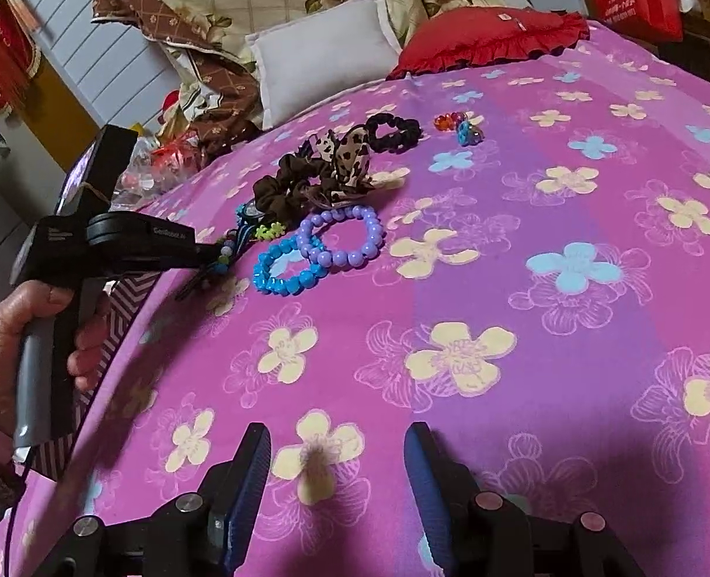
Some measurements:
1. I need the actual distance from pixel (424, 416) to pixel (431, 501), not the on-screen one.
A: 9.1 cm
B: 5.3 cm
B
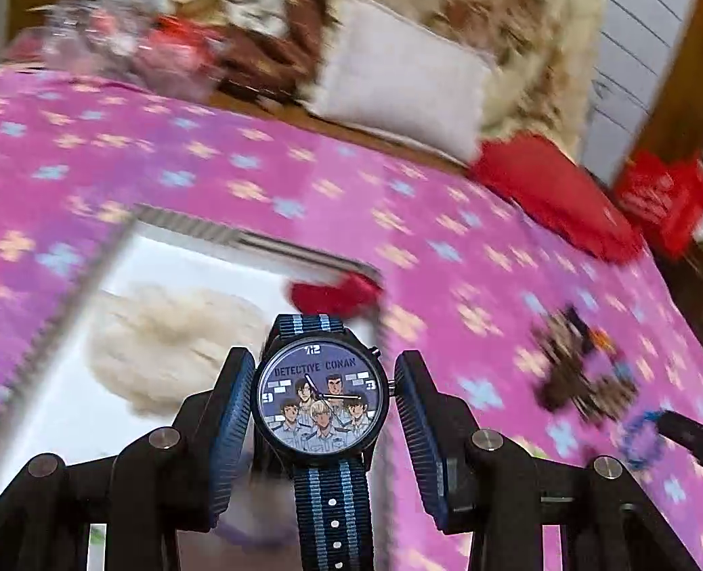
2. I need the actual distance from pixel (536, 424) to pixel (669, 236), not the on-screen one.
A: 107.3 cm
B: 55.9 cm
A
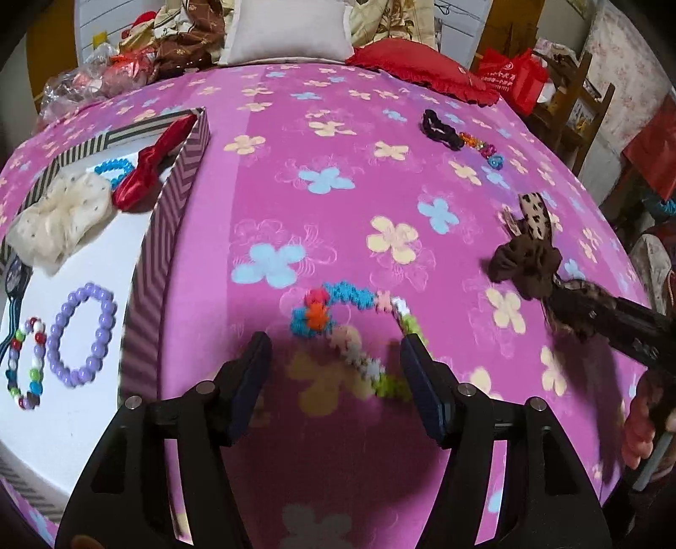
3. I need the actual distance from pixel (404, 358) to pixel (303, 144), not the on-screen one.
A: 21.3 cm
B: 12.4 cm
C: 7.2 cm
D: 36.6 cm
A
